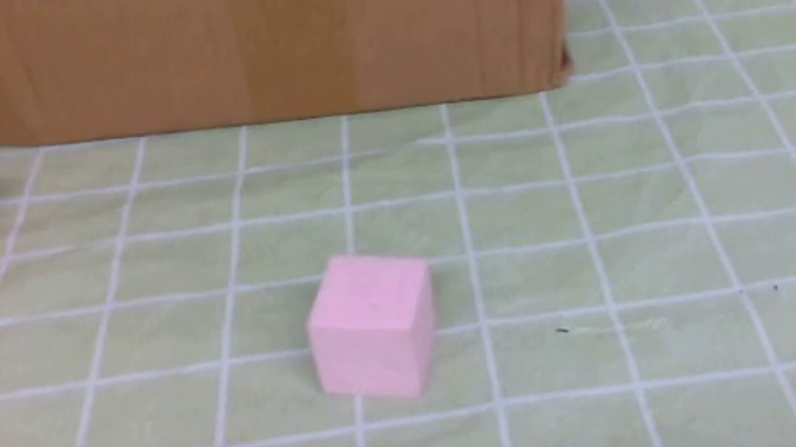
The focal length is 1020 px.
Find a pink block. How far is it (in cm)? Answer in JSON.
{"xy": [373, 325], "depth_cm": 33.1}
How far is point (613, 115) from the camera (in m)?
0.47
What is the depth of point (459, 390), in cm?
35.2
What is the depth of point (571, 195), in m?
0.43
